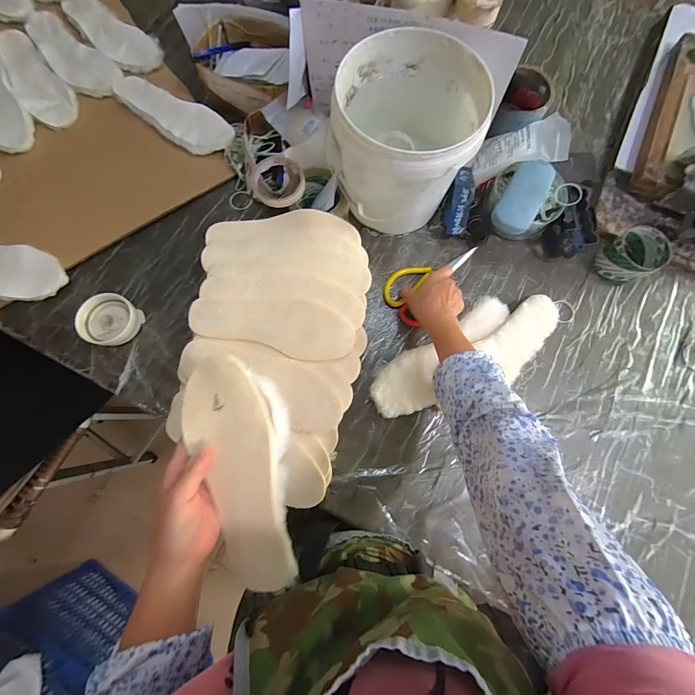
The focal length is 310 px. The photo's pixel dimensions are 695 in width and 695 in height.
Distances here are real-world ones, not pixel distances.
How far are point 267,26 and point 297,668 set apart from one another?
0.94 m

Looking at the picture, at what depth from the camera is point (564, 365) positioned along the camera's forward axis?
53.2 centimetres

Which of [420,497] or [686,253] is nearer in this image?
[420,497]

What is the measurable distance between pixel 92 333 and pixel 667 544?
3.072 ft

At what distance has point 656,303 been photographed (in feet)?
1.83

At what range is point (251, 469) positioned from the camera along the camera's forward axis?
318 mm

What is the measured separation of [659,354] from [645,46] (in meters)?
0.66

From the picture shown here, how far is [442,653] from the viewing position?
16.7 centimetres

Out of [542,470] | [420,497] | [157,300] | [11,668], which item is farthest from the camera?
[11,668]

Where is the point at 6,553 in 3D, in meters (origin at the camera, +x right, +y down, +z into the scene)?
(-1.129, 0.683, 1.042)

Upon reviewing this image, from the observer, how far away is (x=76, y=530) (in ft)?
3.76

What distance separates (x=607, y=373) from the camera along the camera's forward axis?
1.721ft

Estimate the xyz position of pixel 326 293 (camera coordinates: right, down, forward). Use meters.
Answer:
(-0.032, -0.082, 0.478)

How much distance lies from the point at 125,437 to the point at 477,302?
4.214 ft

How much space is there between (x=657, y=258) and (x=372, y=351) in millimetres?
507

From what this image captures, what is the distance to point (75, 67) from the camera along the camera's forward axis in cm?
61.7

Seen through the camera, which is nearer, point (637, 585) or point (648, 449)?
point (637, 585)

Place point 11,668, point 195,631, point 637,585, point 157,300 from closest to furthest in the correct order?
point 637,585, point 195,631, point 157,300, point 11,668

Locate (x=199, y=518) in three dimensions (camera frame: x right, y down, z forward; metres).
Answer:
(-0.141, 0.162, 0.298)

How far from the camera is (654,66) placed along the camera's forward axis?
0.62 metres

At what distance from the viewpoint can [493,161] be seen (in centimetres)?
54.6

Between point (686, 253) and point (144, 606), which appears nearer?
point (144, 606)

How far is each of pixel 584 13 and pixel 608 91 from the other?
0.652 ft
